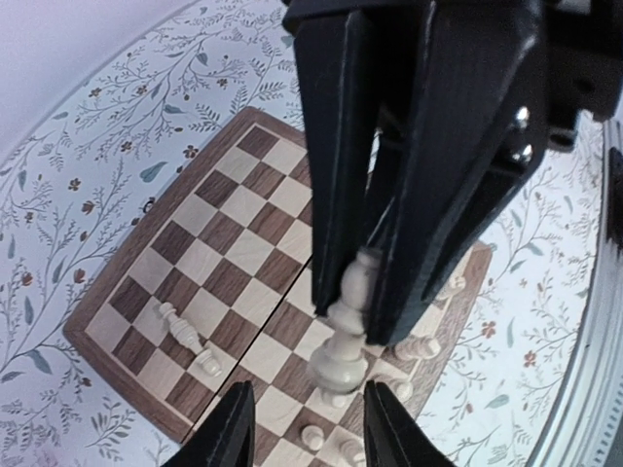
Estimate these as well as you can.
The camera is separated from the spot at pixel 136,55 by 38cm.
From the lens, the spot at pixel 375,299 is about 8cm away.
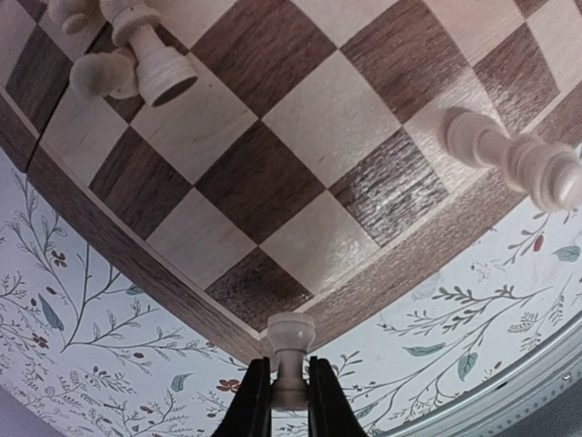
The camera is separated from the spot at pixel 72,30 by 7cm.
From the lens, the spot at pixel 172,38 is about 8cm away.
